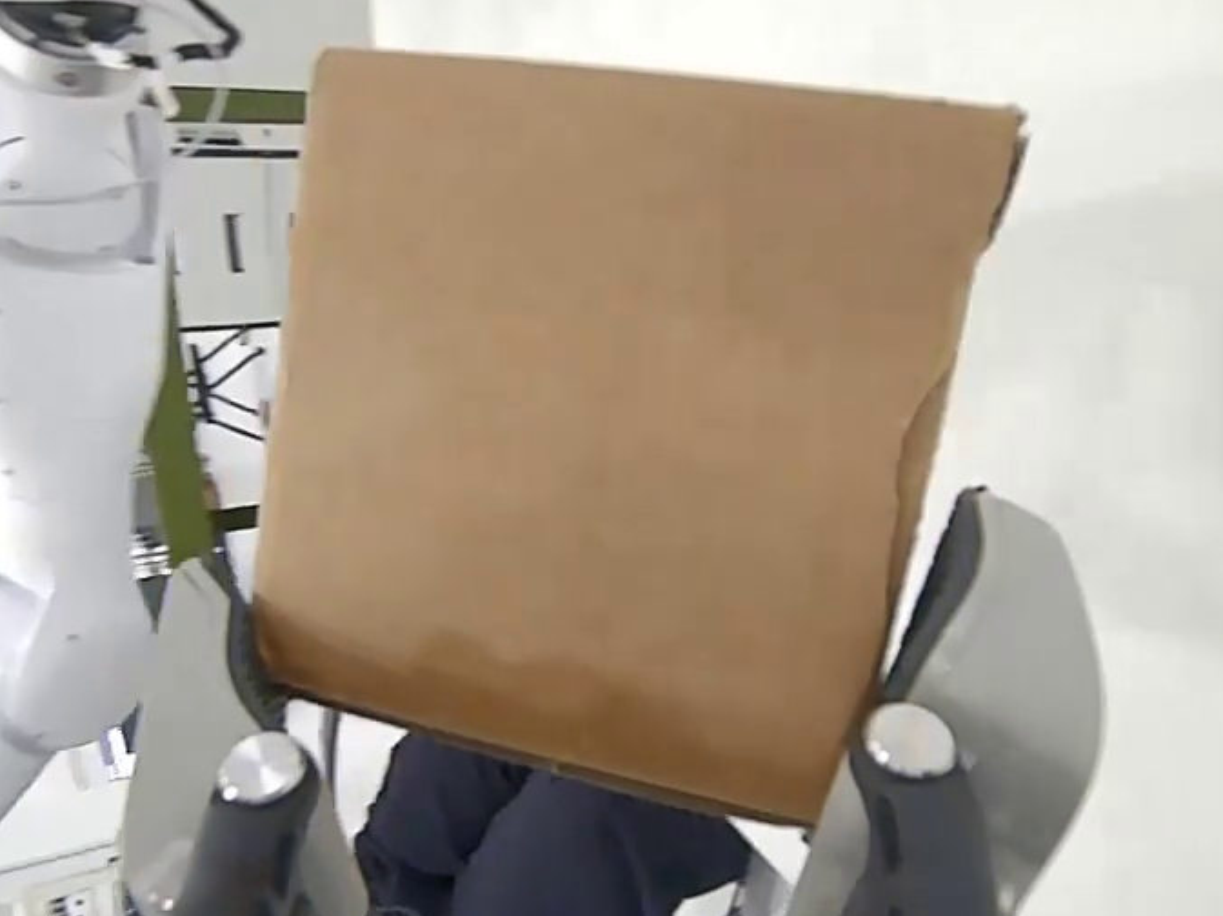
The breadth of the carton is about 80 mm.
